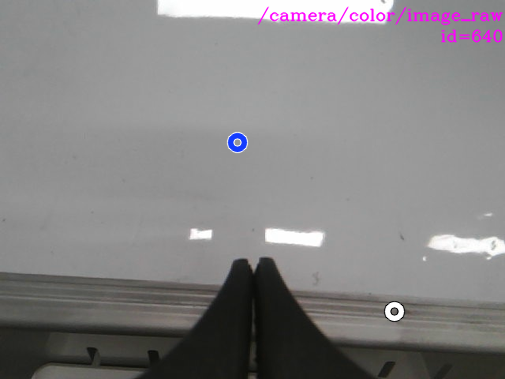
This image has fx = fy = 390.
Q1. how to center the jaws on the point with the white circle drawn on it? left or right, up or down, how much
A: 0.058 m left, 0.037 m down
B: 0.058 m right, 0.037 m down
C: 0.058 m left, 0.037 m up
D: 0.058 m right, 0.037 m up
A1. B

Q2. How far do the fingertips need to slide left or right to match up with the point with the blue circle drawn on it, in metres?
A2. 0.008 m left.

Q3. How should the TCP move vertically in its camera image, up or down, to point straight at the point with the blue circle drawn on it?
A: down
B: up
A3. B

